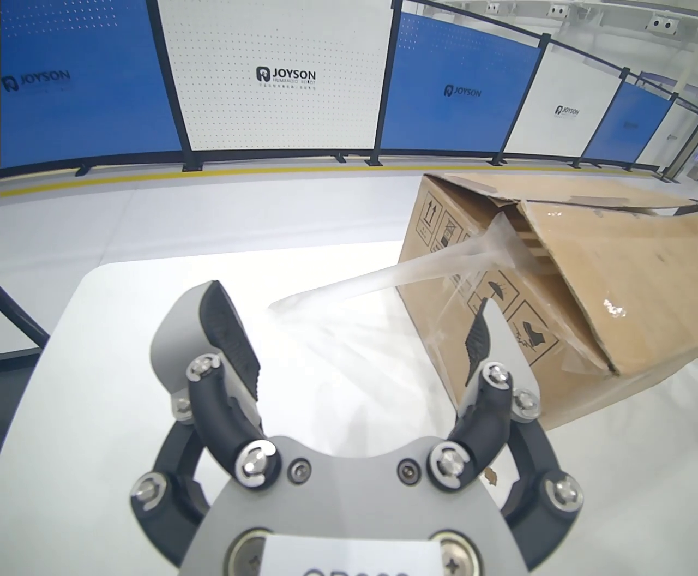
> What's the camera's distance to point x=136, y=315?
Looks like 307 mm.
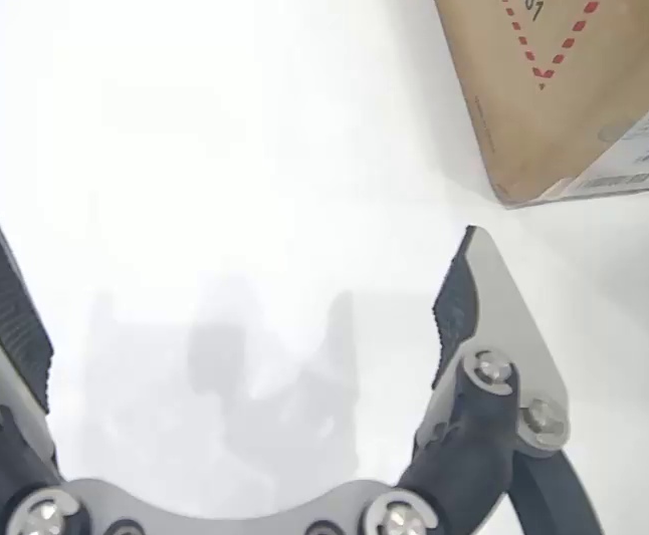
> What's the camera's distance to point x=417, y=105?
Looks like 279 mm.
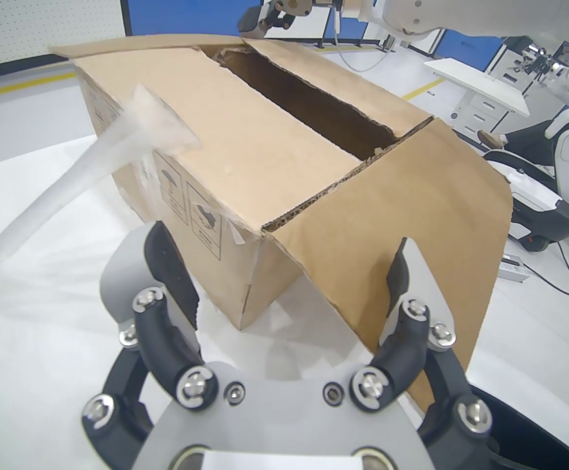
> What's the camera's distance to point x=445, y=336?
Looks like 78 mm.
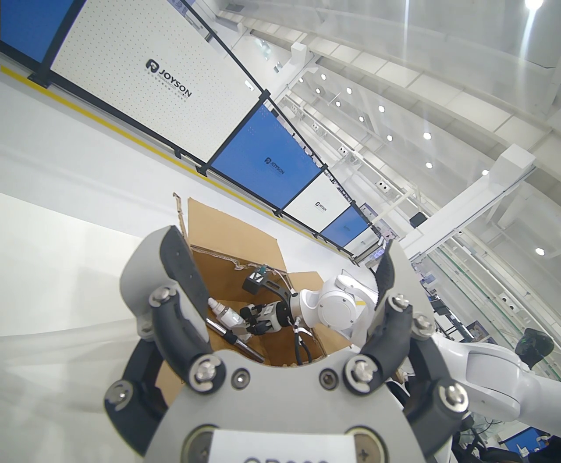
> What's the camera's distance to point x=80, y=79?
Looks like 1506 mm.
